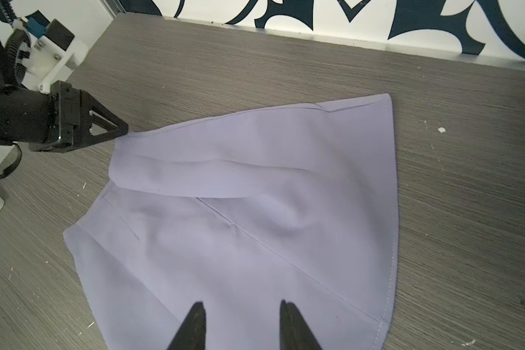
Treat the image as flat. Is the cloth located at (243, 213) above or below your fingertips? Above.
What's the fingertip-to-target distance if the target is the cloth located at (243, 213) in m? ~0.234 m.
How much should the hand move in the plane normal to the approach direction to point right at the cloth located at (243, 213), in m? Left 0.008 m and down 0.106 m.
